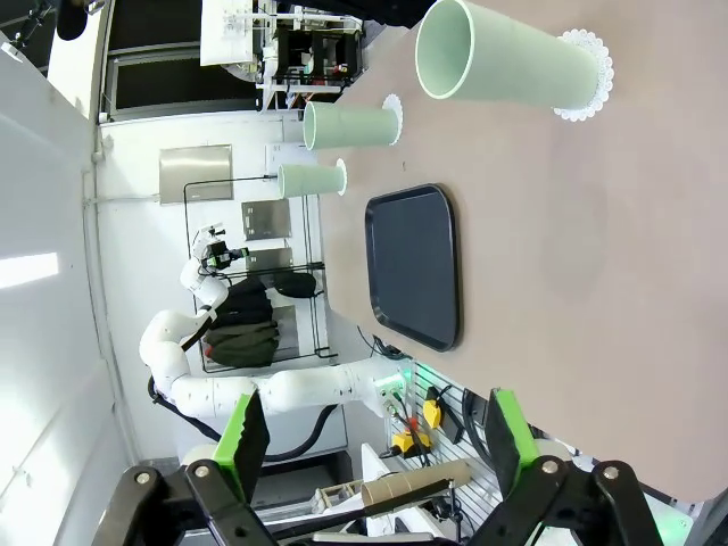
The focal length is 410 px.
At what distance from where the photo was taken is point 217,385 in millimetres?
1020

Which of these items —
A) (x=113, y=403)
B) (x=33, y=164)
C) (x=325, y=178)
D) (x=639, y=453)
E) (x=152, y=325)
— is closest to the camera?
(x=639, y=453)

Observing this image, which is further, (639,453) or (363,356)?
(363,356)

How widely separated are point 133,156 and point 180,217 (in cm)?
92.9

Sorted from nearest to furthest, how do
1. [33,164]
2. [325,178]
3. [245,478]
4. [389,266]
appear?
1. [245,478]
2. [389,266]
3. [325,178]
4. [33,164]

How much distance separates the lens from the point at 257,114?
4270 mm

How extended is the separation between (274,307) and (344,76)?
8.309ft

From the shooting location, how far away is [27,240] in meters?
2.467

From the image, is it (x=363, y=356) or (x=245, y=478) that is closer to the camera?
(x=245, y=478)

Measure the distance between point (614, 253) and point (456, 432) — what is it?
67.8 cm

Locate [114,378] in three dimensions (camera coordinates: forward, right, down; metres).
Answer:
(4.041, -2.860, 1.050)

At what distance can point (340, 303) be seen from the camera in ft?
3.861

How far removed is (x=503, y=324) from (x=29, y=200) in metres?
3.550

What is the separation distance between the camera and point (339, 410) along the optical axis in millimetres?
4553

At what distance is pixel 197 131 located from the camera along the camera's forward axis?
4.124 m

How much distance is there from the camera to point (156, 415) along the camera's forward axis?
4.317 meters

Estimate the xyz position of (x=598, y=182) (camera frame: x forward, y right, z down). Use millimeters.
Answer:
(339, 221, -98)

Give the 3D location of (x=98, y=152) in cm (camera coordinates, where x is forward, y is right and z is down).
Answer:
(380.3, -299.6, -149.6)

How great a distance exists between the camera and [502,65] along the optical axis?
0.267 meters

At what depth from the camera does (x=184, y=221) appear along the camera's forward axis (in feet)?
13.771

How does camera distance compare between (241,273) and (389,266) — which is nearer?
(389,266)

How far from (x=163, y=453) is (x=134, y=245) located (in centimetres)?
252.6

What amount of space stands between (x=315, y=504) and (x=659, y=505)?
3.622m
